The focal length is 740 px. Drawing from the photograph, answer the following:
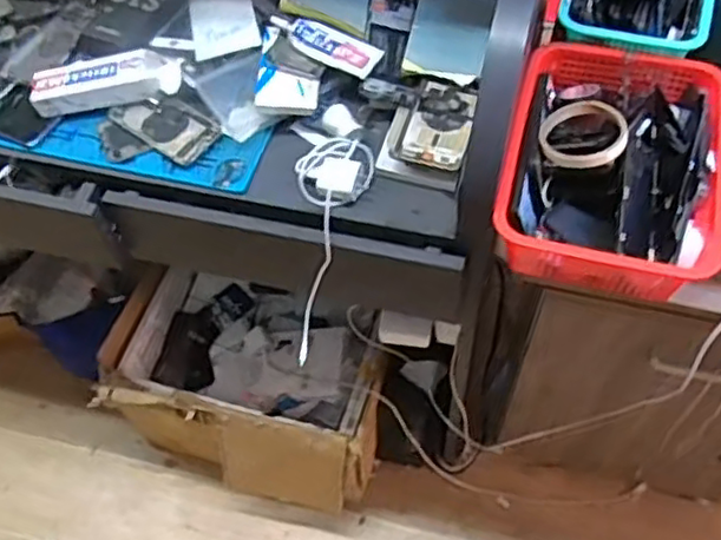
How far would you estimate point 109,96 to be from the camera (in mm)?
904

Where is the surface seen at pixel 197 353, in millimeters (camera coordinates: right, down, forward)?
(-292, 149, 1325)

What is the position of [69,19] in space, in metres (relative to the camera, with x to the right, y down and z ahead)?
(-0.397, -0.341, 1.001)

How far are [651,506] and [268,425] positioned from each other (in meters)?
0.727

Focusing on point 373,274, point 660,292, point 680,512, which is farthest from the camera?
point 680,512

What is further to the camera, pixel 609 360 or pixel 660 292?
pixel 609 360

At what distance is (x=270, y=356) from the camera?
1.306 metres

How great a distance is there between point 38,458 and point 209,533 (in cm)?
39.4

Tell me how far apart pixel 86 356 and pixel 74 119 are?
646mm

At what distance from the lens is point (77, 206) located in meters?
0.889

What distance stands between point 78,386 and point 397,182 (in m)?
1.055

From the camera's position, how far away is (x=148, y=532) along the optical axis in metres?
1.407

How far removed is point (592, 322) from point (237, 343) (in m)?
0.648

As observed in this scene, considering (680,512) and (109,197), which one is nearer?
(109,197)

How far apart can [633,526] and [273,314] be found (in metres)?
0.763

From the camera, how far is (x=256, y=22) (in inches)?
36.33

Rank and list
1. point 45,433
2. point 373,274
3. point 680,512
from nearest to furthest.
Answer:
point 373,274 → point 680,512 → point 45,433

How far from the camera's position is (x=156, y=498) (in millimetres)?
1427

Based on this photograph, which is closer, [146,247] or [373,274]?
[373,274]

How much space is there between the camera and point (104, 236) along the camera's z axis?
96.3 centimetres

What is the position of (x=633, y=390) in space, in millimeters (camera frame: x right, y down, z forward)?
(358, 159, 981)

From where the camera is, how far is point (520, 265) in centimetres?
79.7

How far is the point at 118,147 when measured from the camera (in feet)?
2.921
